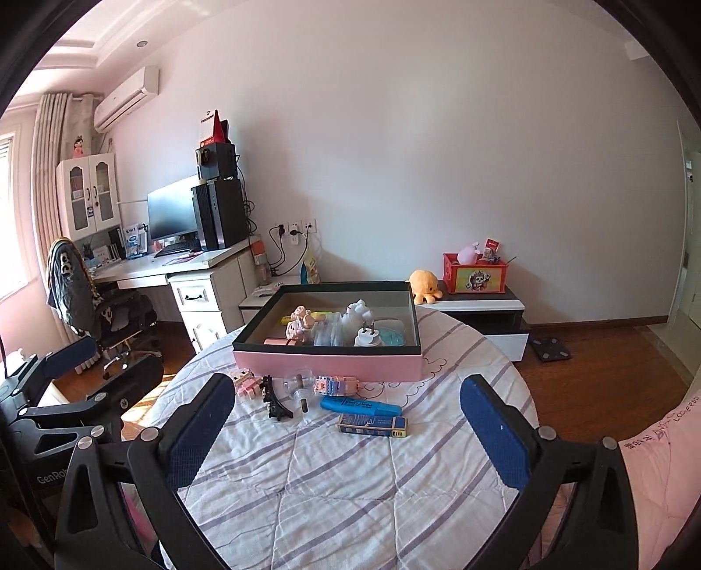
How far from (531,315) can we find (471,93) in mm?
1454

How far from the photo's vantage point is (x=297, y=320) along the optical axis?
42.0 cm

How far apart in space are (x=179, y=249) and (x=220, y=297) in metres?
0.62

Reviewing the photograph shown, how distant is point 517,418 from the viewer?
0.07m

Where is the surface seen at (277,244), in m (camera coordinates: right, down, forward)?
(-0.413, -0.337, 1.583)

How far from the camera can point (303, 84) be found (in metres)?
1.18

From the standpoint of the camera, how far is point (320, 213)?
4.880 ft

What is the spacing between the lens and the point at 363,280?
5.288 ft

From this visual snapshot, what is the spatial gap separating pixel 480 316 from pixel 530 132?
45.27 inches

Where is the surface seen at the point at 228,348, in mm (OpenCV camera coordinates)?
(-218, 90, 468)

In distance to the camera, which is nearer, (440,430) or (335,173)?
(440,430)

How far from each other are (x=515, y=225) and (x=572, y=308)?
2.650 feet

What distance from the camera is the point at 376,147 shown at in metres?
1.29

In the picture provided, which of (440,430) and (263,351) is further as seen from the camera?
(263,351)

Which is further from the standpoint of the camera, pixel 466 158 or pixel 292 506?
pixel 466 158

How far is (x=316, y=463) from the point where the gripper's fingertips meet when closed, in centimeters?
18.7

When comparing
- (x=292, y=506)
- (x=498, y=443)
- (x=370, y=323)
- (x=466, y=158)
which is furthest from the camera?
(x=466, y=158)

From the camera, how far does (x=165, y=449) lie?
0.186ft

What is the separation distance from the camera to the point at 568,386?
1050mm

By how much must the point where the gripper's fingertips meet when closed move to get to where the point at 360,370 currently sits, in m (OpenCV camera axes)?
(0.020, 0.059, 0.234)

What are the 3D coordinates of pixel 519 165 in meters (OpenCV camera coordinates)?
(1.005, -0.776, 1.172)

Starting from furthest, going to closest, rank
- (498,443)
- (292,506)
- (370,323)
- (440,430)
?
(370,323) > (440,430) > (292,506) > (498,443)

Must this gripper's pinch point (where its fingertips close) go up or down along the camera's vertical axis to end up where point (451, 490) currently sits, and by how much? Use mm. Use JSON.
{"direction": "down", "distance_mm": 147}

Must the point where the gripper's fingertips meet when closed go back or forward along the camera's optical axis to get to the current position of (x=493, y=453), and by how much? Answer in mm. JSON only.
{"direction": "back", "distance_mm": 56}

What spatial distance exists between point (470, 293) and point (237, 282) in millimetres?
1232

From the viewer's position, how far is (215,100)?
1.26m

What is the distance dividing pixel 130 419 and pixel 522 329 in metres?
2.21
